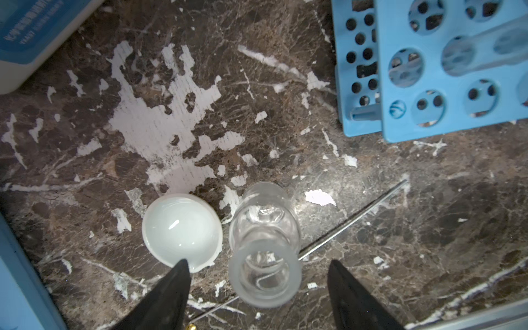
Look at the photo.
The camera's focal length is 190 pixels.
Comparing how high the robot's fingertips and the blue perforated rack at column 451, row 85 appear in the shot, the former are lower.
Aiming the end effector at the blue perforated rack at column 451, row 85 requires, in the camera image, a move up.
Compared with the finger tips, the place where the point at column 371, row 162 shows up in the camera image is higher.
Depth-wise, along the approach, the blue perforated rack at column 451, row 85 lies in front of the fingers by 3.1 cm.
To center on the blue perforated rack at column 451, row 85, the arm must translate right.
